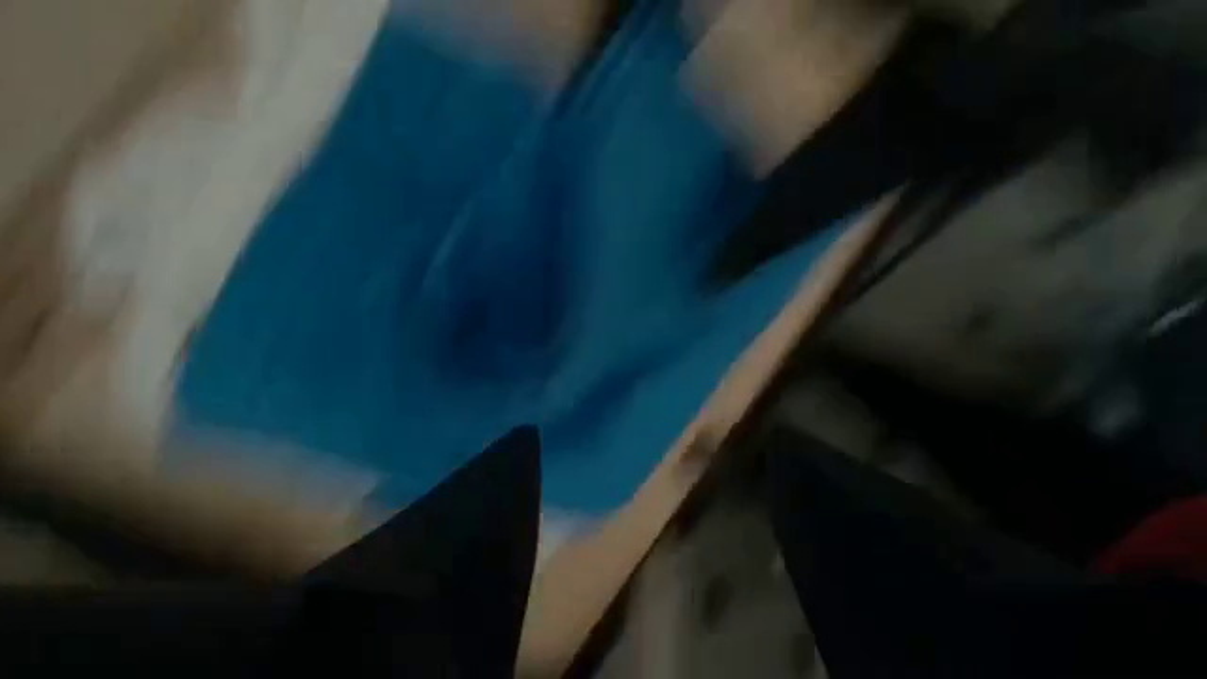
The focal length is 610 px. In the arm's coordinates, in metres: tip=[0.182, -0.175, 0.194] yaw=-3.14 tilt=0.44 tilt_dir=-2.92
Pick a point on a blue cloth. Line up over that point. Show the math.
Blue cloth: pixel (434, 283)
Where the gripper would land: (455, 289)
Error right in the image ≈ -0.010 m
Error up in the image ≈ 0.003 m
Image right, in the arm's axes = (cos(yaw), sin(yaw)) = (cos(-3.14), sin(-3.14)) = (-1.000, -0.002)
Image up, in the arm's axes = (-sin(yaw), cos(yaw)) = (0.002, -1.000)
Move = error right × image right + error up × image up = -0.010 × (-1.000, -0.002) + 0.003 × (0.002, -1.000) = (0.010, -0.003) m
Goal = tip + move = (0.182, -0.175) + (0.010, -0.003) = (0.192, -0.178) m
Distance to move = √(0.010² + (-0.003)²) = 0.010 m
Lined up before the move (within 0.02 m)? 0.010 < 0.02, so yes
